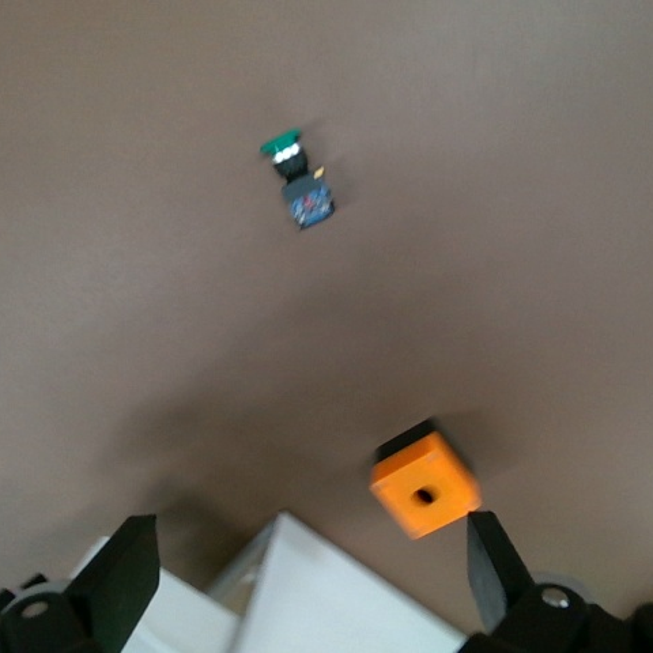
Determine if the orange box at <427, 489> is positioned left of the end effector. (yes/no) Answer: No
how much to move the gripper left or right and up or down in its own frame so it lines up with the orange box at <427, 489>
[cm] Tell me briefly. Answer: You'd move 9.3 centimeters right and 13.8 centimeters down.
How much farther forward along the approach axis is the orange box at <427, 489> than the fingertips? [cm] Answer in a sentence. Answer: Along the gripper's pointing direction, the orange box at <427, 489> lies ahead of the fingertips by 33.7 centimeters.
